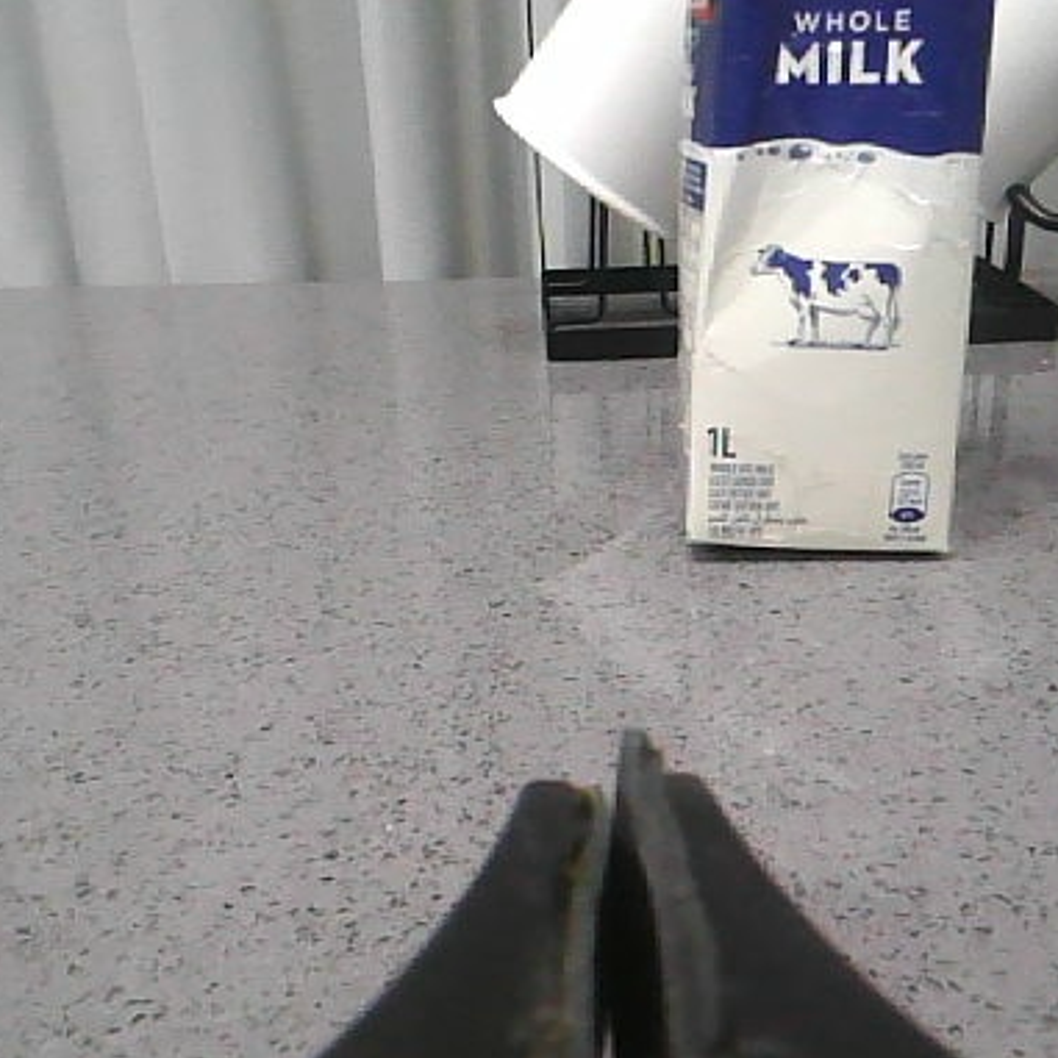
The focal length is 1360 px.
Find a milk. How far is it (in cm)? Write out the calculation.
Location: (834, 62)
Endpoints: (682, 240), (970, 255)
Size in pixels = √((970 − 682)² + (255 − 240)²) = 288 px
Actual size ≈ 7.4 cm
Distance = focal length × actual size ÷ size in pixels = 1360 × 7.4 ÷ 288 = 34.9 cm
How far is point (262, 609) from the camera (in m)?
0.369
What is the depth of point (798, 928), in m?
0.090
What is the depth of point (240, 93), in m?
0.736
